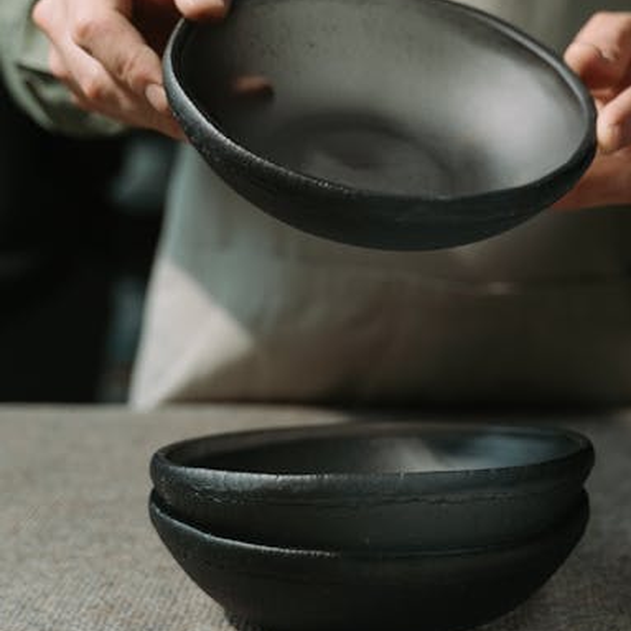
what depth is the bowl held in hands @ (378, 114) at I'd estimate 109.8 cm.
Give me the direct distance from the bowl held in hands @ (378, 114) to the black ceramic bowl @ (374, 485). Somewhere around 25.7 cm.
